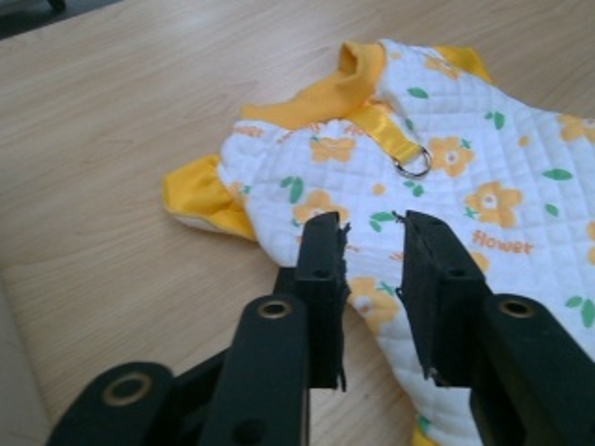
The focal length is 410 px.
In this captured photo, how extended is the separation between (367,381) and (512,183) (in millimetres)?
137

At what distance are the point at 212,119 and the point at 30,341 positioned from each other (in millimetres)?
168

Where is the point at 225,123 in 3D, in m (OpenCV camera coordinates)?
(-0.048, -0.068, 0.282)

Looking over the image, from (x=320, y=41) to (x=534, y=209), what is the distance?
221 millimetres

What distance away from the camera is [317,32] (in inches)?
13.56

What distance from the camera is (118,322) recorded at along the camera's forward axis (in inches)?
7.97

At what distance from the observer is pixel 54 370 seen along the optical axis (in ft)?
0.626

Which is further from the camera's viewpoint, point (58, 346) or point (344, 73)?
point (344, 73)

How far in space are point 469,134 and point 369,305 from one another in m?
0.141

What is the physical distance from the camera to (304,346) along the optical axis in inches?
2.48

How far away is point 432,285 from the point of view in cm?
7.9

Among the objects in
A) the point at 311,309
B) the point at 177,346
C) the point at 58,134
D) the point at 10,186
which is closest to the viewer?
the point at 311,309

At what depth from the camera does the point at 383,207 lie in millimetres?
215

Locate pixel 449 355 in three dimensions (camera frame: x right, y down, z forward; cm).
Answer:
(3.0, 2.6, 7.8)

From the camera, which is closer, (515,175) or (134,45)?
(515,175)

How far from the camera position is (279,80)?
30.8 cm

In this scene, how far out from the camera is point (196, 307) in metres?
0.204

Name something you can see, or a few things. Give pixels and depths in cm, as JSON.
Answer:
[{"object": "dress", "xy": [514, 175], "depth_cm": 22.3}]
